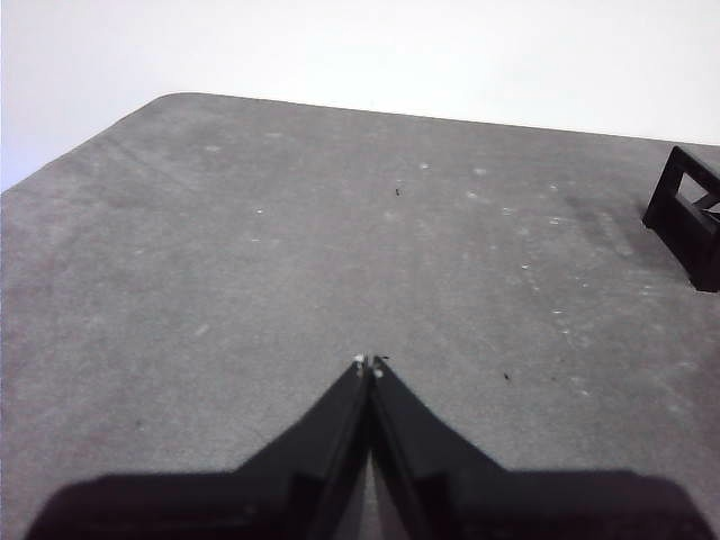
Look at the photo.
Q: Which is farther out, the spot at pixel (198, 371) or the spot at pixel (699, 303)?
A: spot at pixel (699, 303)
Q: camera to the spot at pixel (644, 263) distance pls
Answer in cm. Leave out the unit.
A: 43.1
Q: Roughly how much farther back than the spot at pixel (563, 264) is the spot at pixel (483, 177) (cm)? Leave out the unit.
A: 14.3
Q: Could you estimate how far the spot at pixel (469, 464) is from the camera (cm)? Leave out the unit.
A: 8.0
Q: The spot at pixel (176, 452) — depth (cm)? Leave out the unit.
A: 23.9
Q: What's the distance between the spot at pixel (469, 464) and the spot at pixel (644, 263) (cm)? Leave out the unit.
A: 41.4
